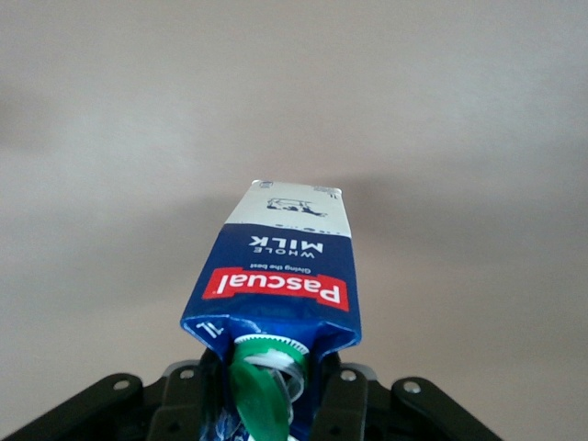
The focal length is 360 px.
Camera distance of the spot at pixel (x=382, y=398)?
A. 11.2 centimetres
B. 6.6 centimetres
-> A
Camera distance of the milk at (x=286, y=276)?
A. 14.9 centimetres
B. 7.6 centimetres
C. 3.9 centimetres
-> A
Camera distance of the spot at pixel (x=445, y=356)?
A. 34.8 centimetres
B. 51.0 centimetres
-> B
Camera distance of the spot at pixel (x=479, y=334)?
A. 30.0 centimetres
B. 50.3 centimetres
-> B
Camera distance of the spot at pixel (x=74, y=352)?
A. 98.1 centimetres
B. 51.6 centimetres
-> B
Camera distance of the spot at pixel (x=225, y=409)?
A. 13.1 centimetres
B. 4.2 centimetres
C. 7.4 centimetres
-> A
